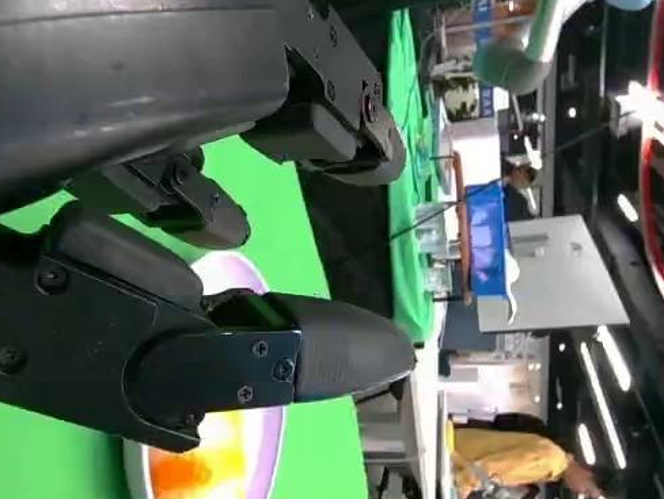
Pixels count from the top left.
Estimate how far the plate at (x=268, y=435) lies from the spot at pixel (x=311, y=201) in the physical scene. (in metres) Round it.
0.67 m

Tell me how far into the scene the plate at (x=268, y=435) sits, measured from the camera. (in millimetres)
417 mm

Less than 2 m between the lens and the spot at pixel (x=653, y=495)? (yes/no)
no

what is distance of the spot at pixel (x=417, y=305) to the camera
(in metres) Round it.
1.10 m

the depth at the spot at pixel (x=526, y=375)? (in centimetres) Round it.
560 cm

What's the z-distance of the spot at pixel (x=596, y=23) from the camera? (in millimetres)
5761 mm

